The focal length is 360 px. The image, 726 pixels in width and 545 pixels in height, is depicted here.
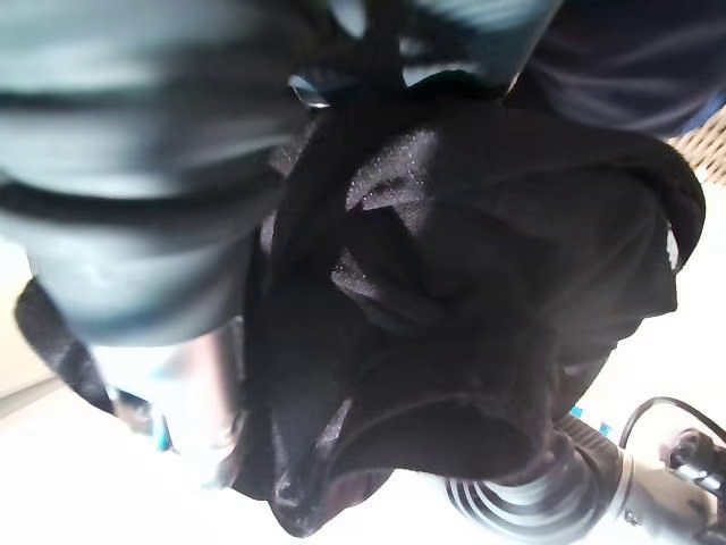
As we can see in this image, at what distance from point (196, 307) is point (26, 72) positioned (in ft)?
0.13

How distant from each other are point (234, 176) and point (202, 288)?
0.071 ft

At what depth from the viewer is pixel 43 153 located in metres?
0.05

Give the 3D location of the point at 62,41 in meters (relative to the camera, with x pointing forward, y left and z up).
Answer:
(0.043, 0.035, 0.030)

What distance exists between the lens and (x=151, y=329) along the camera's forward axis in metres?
0.07

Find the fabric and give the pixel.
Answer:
(455,285)

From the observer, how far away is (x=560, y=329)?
114mm

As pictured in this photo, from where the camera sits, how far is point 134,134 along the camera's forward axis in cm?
5.3

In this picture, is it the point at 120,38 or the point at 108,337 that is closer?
the point at 120,38

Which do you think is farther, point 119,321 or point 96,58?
point 119,321

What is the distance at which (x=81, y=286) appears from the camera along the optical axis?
64mm

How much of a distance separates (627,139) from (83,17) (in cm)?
12.2

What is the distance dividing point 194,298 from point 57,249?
0.02m

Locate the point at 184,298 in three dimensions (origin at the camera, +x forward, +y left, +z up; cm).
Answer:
(6.6, 2.9, -0.2)

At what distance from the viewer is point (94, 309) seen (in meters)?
0.07

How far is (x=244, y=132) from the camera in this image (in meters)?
0.06

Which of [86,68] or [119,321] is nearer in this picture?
[86,68]

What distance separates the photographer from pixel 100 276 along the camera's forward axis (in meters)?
0.06
